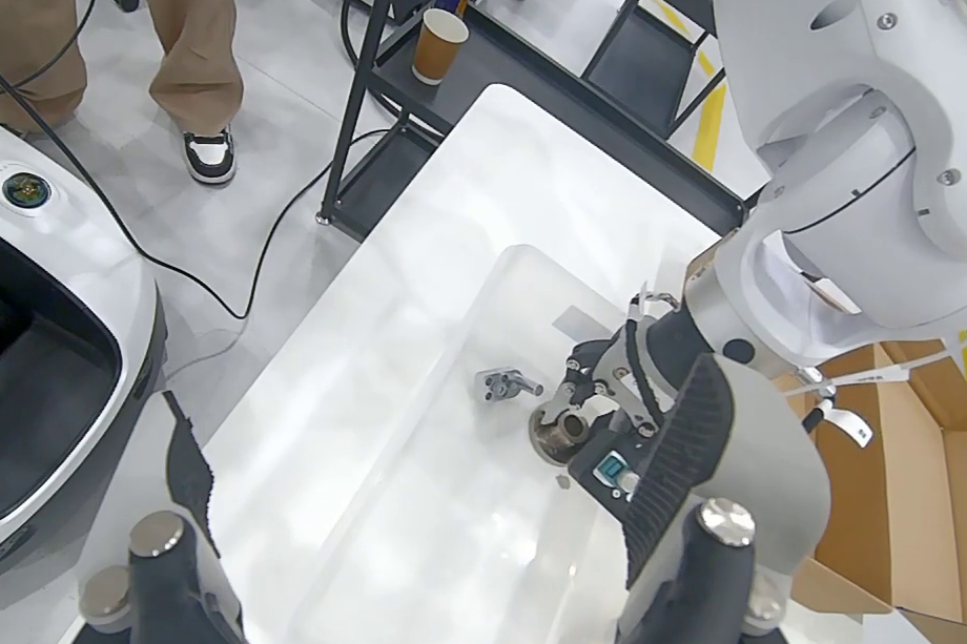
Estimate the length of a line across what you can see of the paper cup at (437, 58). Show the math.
True size ≈ 10.7 cm
Edge pixels: (432, 84), (448, 12)
Size in the image = √((448 − 432)² + (84 − 12)²) = 74 px
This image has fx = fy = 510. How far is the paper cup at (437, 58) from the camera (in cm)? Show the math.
Distance = focal length × true size / size in the image = 510 × 10.7 / 74 = 73.7 cm
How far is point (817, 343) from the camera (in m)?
0.246
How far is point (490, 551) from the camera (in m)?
0.347
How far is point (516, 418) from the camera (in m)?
0.395
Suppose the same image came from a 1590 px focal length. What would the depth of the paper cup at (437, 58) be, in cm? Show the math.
Distance = focal length × true size / size in the image = 1590 × 10.7 / 74 = 229.9 cm
